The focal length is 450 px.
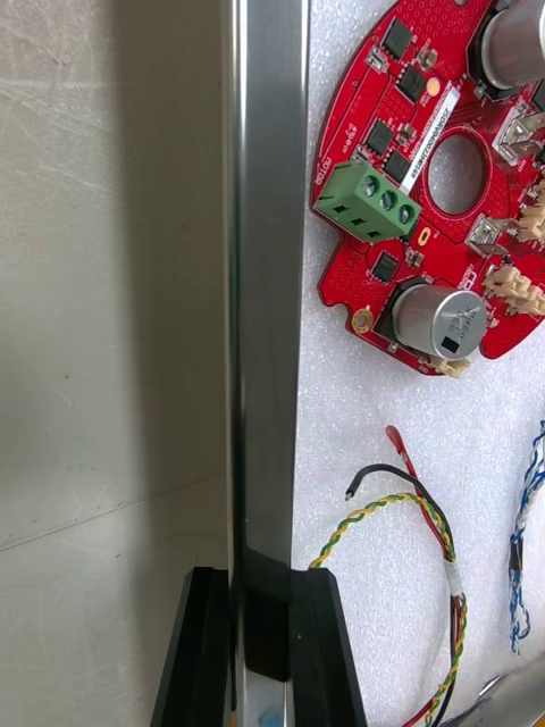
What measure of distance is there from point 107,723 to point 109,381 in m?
0.107

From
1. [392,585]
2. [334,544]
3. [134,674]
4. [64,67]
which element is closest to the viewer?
[64,67]

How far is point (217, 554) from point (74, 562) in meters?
0.042

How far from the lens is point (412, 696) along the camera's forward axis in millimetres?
212

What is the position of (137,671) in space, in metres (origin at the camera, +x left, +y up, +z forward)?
(0.037, -0.092, 0.132)

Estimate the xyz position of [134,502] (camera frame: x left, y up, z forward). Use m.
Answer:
(0.033, -0.036, 0.115)

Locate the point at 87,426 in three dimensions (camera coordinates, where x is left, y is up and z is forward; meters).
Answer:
(0.040, -0.014, 0.102)

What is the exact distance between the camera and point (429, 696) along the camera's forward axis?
8.60 inches

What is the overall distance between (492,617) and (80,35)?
28.1 cm

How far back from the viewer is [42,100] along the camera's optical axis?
80 mm

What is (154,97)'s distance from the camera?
0.089 meters

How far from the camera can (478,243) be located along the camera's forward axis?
0.133 metres

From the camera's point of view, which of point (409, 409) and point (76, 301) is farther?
point (409, 409)

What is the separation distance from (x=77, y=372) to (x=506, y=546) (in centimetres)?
21.2

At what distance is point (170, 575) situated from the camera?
0.128m

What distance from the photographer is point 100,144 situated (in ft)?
0.285

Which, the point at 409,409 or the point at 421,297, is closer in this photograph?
the point at 421,297

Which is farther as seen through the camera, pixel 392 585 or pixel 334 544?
pixel 392 585

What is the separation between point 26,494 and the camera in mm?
98

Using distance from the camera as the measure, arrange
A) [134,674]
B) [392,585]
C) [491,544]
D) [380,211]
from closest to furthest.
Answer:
[380,211], [134,674], [392,585], [491,544]

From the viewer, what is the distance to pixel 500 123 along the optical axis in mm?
123

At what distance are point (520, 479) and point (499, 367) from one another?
2.52 inches

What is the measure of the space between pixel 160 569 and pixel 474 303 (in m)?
0.114
